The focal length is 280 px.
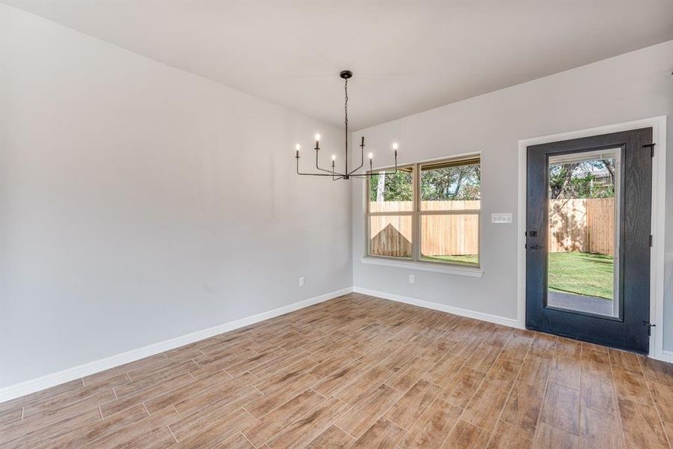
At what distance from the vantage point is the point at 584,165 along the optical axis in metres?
2.96

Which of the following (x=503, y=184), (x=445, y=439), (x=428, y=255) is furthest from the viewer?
(x=428, y=255)

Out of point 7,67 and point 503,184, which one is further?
point 503,184

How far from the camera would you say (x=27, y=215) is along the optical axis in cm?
213

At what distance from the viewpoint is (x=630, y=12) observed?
2.15m

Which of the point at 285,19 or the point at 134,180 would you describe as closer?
the point at 285,19

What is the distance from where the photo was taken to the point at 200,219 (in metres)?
3.07

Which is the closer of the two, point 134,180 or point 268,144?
point 134,180

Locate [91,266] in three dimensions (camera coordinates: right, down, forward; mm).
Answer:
(-2136, 362, 2402)

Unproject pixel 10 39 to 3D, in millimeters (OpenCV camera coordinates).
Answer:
(-2459, -1398, 2080)

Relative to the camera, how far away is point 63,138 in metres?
2.28

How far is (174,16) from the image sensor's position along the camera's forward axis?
219cm

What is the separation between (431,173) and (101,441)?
4.37 meters

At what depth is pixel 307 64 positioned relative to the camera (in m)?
2.84

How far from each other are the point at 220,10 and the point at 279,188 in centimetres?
208

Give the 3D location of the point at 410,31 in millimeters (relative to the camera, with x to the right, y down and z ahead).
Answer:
(629, -1650, 2352)

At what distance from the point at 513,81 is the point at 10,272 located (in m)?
5.09

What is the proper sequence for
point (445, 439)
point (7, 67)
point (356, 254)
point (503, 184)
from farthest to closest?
point (356, 254) > point (503, 184) > point (7, 67) > point (445, 439)

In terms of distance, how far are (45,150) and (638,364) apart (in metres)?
5.38

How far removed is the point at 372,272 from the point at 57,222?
395 centimetres

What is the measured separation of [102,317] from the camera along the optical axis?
2459mm

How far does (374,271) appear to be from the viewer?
477 centimetres

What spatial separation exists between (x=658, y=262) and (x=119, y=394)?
4.79 meters
